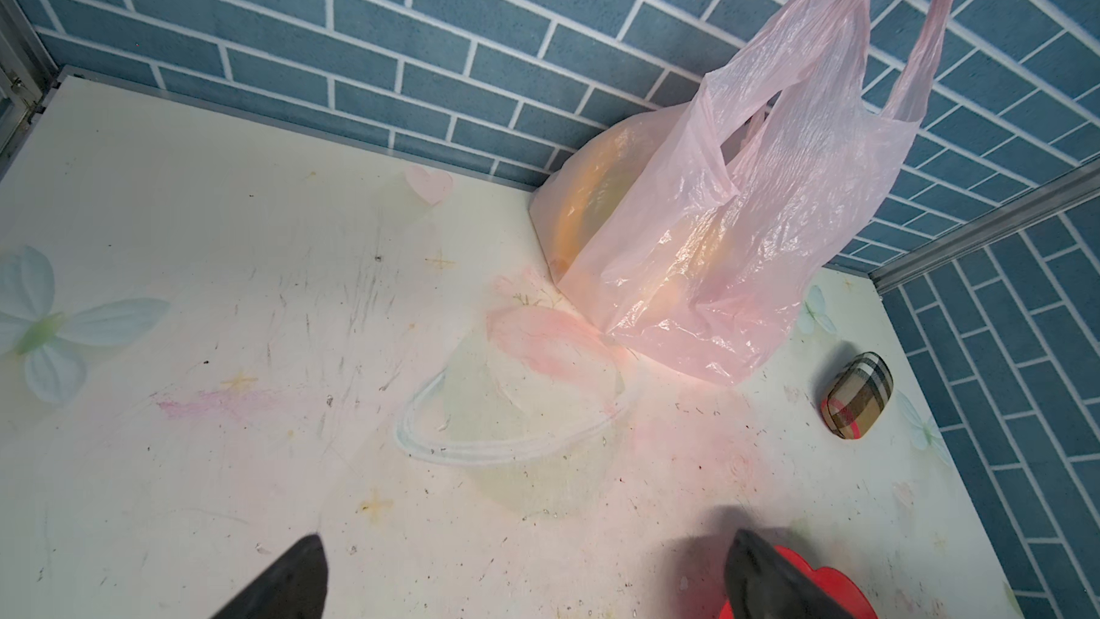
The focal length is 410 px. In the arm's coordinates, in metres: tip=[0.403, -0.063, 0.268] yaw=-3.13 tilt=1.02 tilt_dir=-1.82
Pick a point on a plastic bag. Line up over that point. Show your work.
Plastic bag: pixel (692, 217)
Where the gripper would land: (389, 550)
Offset right in the image: about 0.199 m
Offset up in the image: about 0.230 m
Image right, in the arm's axes = (cos(yaw), sin(yaw)) = (cos(-3.13), sin(-3.13)) = (-1.000, -0.012)
Image up, in the arm's axes = (-sin(yaw), cos(yaw)) = (0.012, -1.000)
Move = offset right * image right + offset up * image up = 0.199 * (-1.000, -0.012) + 0.230 * (0.012, -1.000) = (-0.196, -0.232) m
Goal = tip + move = (0.403, -0.063) + (-0.196, -0.232) = (0.207, -0.295) m
Length of the move = sqrt((-0.196)^2 + (-0.232)^2) = 0.304 m
Already lined up (within 0.02 m)? 0.304 >= 0.02, so no
